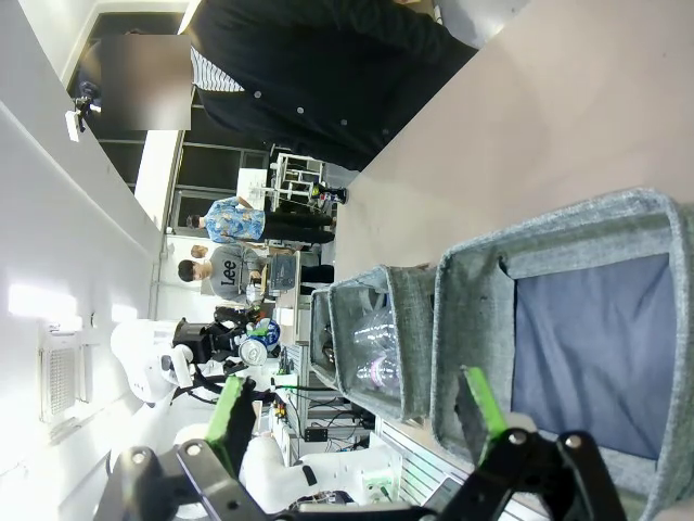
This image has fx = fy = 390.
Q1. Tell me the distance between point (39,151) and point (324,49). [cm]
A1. Close to 253.8 cm.

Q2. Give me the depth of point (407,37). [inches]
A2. I'd say 28.0 in.

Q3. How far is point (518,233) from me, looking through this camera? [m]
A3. The depth is 0.312 m.

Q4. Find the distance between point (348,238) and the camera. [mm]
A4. Somewhere near 1103 mm.

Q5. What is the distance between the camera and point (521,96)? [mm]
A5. I'd estimate 415 mm.

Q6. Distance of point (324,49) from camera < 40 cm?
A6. No.

